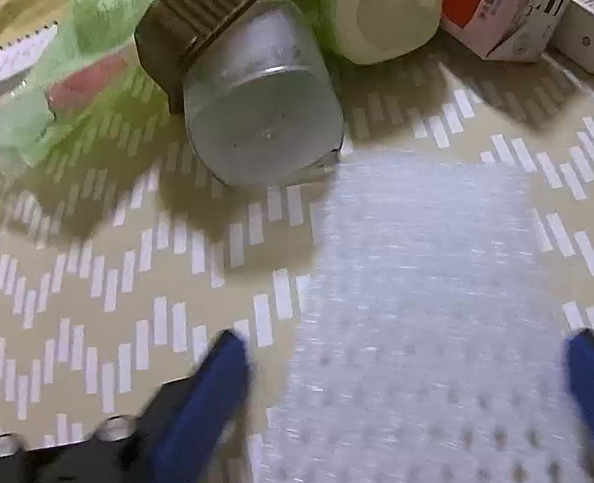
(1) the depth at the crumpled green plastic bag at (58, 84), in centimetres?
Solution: about 14.0 cm
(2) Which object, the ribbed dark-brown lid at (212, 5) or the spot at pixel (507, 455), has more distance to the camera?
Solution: the ribbed dark-brown lid at (212, 5)
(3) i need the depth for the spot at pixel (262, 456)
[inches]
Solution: about 4.4 in
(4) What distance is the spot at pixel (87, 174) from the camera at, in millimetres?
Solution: about 182 mm
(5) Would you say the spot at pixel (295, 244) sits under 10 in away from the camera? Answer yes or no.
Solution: yes
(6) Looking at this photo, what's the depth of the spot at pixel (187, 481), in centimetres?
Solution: about 8.0 cm
